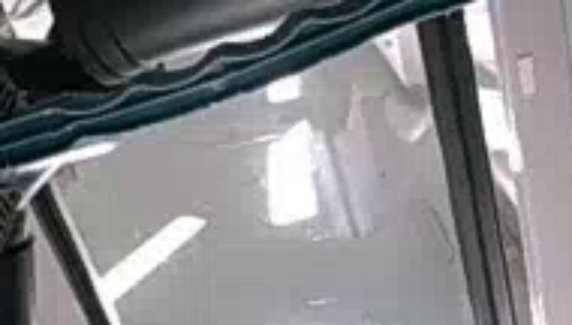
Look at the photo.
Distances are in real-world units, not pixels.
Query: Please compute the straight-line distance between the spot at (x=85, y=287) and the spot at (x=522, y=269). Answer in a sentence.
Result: The spot at (x=85, y=287) and the spot at (x=522, y=269) sit about 52.1 cm from each other.
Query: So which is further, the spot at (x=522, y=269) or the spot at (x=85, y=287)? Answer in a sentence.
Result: Comparing the spot at (x=522, y=269) with the spot at (x=85, y=287), the object at greater depth is the spot at (x=85, y=287).
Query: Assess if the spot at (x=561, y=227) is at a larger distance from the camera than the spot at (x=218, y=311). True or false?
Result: False
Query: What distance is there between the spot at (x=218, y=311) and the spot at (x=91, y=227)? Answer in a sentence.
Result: The estimated distance from the spot at (x=91, y=227) to the spot at (x=218, y=311) is 18.7 cm.
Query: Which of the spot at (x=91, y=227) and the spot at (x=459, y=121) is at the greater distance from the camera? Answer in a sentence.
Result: Depth comparison of the spot at (x=91, y=227) and the spot at (x=459, y=121): the farther is the spot at (x=91, y=227).
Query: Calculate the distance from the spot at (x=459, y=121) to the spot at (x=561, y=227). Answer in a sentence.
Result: The spot at (x=459, y=121) and the spot at (x=561, y=227) are 14.9 cm apart.
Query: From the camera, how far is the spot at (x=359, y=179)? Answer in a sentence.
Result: Looking through the camera, the spot at (x=359, y=179) is about 69.8 cm away.
